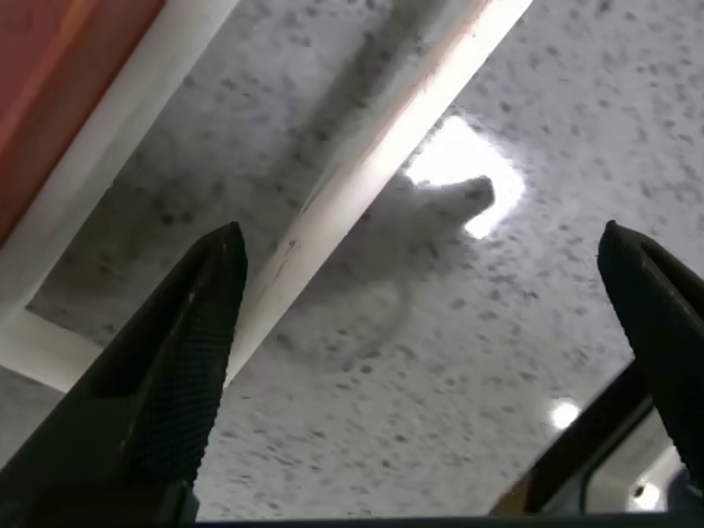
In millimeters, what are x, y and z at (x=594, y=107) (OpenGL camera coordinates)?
(78, 50, -147)

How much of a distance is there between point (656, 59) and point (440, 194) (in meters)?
0.082

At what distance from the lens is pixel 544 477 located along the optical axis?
281mm

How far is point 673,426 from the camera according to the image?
0.089 meters

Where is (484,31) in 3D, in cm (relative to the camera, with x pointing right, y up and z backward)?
(3.7, 6.4, -12.8)

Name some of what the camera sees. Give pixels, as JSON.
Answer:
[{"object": "handle", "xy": [364, 162]}]

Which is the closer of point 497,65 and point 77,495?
point 77,495

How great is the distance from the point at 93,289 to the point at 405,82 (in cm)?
11.0

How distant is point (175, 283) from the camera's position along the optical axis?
0.099 m

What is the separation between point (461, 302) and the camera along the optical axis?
0.163 m

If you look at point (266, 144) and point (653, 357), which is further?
point (266, 144)

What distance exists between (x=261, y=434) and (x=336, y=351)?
41 millimetres

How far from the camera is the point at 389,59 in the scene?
13.4cm

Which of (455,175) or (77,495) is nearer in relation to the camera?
(77,495)

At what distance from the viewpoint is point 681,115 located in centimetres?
15.2

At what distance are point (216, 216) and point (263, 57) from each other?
0.046 m

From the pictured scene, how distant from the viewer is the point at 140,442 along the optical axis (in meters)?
0.074

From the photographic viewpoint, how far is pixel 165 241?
5.61 inches
